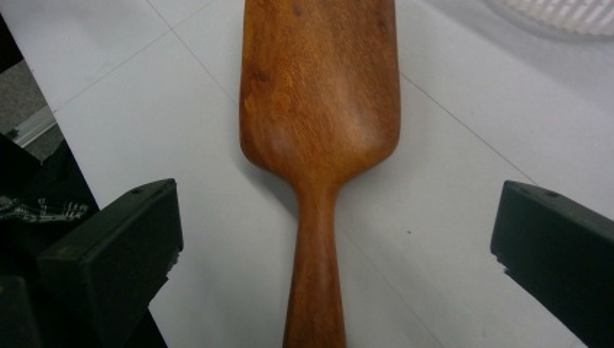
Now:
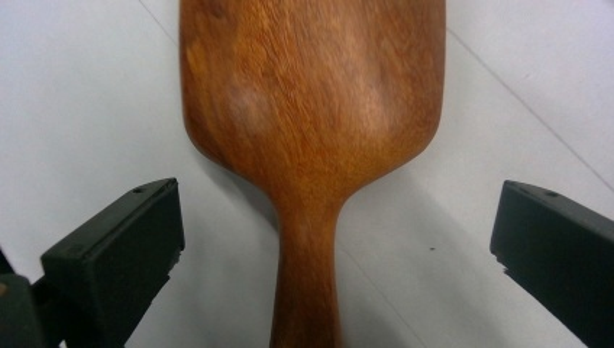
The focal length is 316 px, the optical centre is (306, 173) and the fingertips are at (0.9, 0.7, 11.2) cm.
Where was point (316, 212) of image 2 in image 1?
[321, 193]
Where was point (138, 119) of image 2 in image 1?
[206, 149]
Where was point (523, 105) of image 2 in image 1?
[471, 132]
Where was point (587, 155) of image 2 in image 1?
[520, 165]
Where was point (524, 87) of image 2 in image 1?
[472, 121]
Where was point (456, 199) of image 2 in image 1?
[426, 197]
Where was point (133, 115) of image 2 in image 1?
[203, 147]
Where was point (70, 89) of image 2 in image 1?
[163, 131]
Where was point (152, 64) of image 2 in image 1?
[218, 115]
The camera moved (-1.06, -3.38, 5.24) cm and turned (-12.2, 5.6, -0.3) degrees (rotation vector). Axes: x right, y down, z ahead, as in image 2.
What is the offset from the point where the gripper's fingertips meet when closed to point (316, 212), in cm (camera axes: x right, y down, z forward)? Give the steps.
In image 1: (321, 193)
Lens distortion: small
With the camera's turn undone = (321, 193) rotated by (12.2, -5.6, 0.3) degrees = (290, 125)
Shift in y = 125 - 212 = -87 px
Pixels from centre = 125 - 173 = -48 px
Depth = (focal length * move down - pixels from centre * move ahead) / shift = (316 * (-3.38) - (-48) * 5.24) / (-87) = (-1068.08 - (-251.52)) / (-87) = -816.56 / (-87) = 9.4 cm
Right of the camera = (x - centre x) * depth / focal length = (316 - 306) * 9.4 / 316 = 0.3 cm
Down from the camera = (y - centre y) * depth / focal length = (212 - 173) * 9.4 / 316 = 1.2 cm
From the fingertips = (right, down, depth) - fingertips = (0.3, 1.2, 9.4) - (0.9, 0.7, 11.2) = (-0.6, 0.5, -1.8) cm
Is that point where the fingertips would close? yes
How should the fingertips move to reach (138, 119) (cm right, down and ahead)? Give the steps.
In image 1: (206, 149)
Lens distortion: small
With the camera's turn undone = (206, 149) rotated by (12.2, -5.6, 0.3) degrees = (166, 76)
Shift in y = 76 - 119 = -43 px
Pixels from centre = 76 - 173 = -97 px
Depth = (focal length * move down - pixels from centre * move ahead) / shift = (316 * (-3.38) - (-97) * 5.24) / (-43) = (-1068.08 - (-508.28)) / (-43) = -559.8 / (-43) = 13.0 cm
Right of the camera = (x - centre x) * depth / focal length = (138 - 306) * 13.0 / 316 = -6.9 cm
Down from the camera = (y - centre y) * depth / focal length = (119 - 173) * 13.0 / 316 = -2.2 cm
From the fingertips = (right, down, depth) - fingertips = (-6.9, -2.2, 13.0) - (0.9, 0.7, 11.2) = (-7.8, -2.9, 1.8) cm
Is that point where the fingertips would close? no
